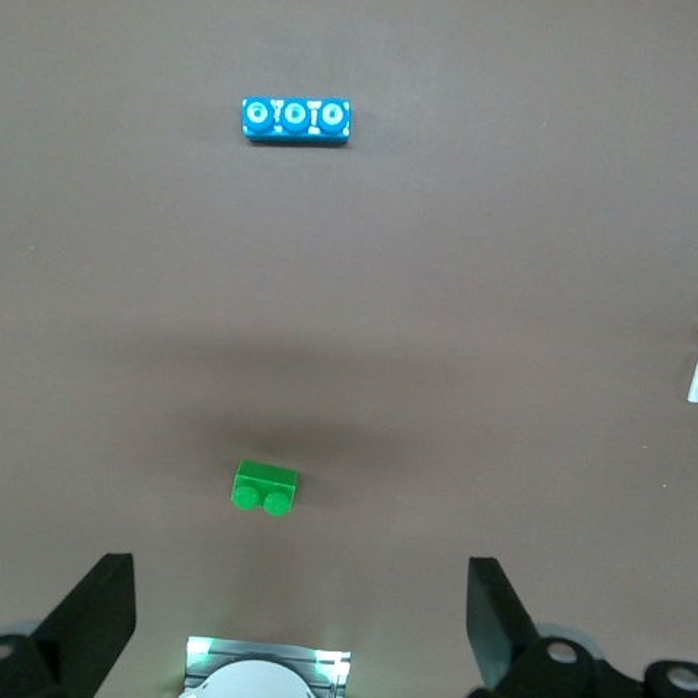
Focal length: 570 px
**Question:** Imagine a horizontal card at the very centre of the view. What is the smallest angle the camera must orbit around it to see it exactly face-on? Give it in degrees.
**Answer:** 15 degrees

